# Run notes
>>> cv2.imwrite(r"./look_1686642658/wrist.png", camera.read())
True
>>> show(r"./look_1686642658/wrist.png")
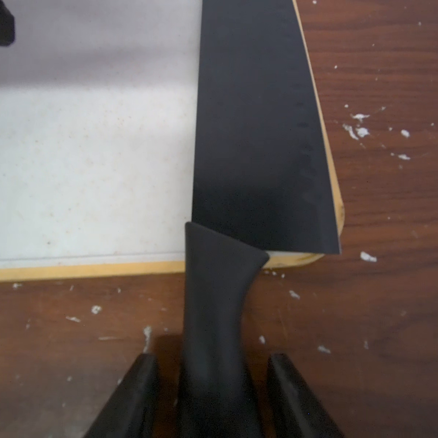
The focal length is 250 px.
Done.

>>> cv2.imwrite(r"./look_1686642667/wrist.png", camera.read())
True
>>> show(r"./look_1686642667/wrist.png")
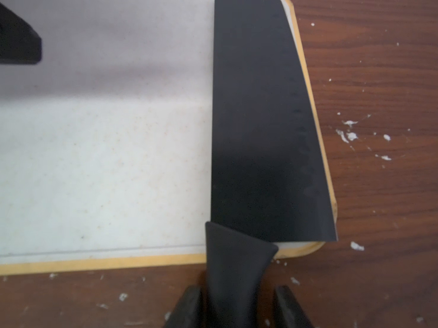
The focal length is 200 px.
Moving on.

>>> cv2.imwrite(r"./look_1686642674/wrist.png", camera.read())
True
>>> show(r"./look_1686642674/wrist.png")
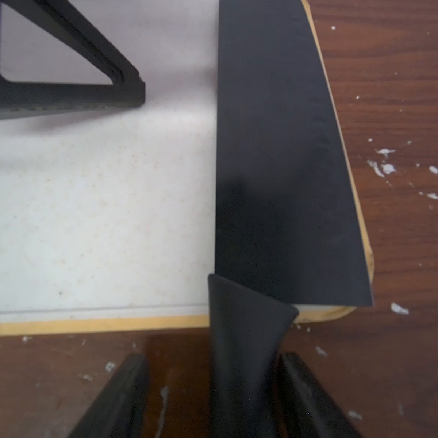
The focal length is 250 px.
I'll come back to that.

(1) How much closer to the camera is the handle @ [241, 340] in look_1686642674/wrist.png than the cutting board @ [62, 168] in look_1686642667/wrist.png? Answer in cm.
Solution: 2.1 centimeters.
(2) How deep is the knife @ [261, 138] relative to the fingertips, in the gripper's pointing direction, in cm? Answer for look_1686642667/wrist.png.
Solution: 6.1 centimeters.
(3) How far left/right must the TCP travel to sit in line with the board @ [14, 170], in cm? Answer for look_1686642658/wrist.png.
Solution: 9.7 centimeters to the left.
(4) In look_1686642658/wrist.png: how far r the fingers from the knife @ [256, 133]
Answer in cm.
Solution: 10.8 centimeters.
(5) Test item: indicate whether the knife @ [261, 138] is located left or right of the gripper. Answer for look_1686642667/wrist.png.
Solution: Right.
